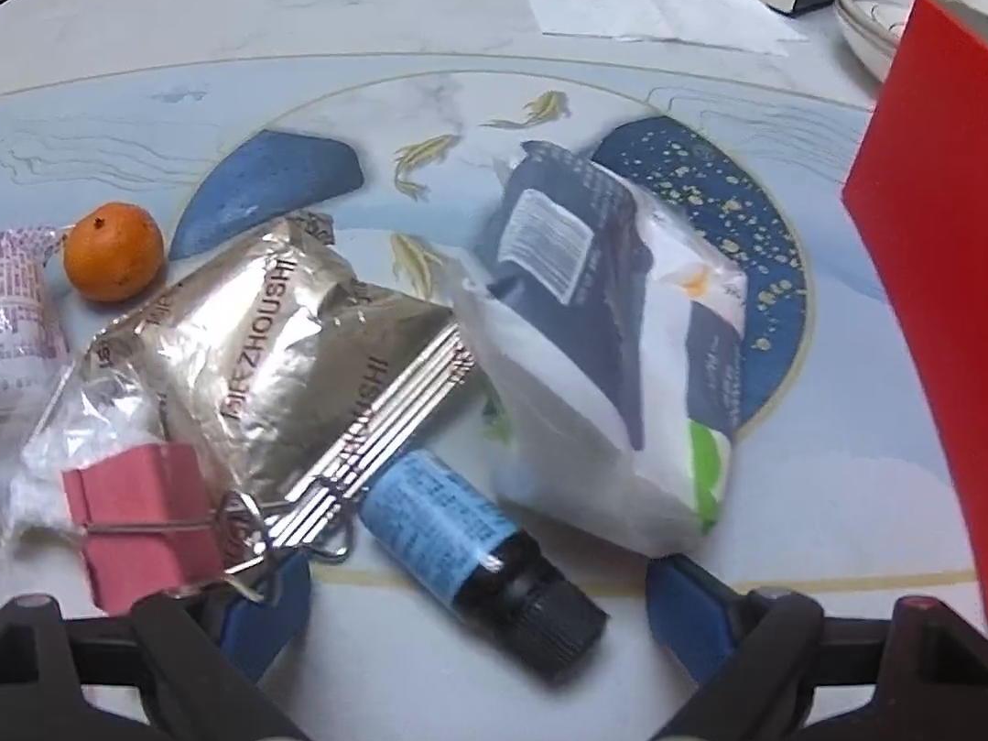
Sweeping the gripper from the image's left edge toward its right edge, which object does it meet first, the gold foil packet at <266, 347> or the small bottle at <439, 528>? the gold foil packet
If the gold foil packet at <266, 347> were stacked directly on top of the small bottle at <439, 528>, which way would the gold foil packet at <266, 347> have to shift sideways in the image: left or right? right
Viewed upside down, would the gold foil packet at <266, 347> look higher in the photo than the small bottle at <439, 528>? no
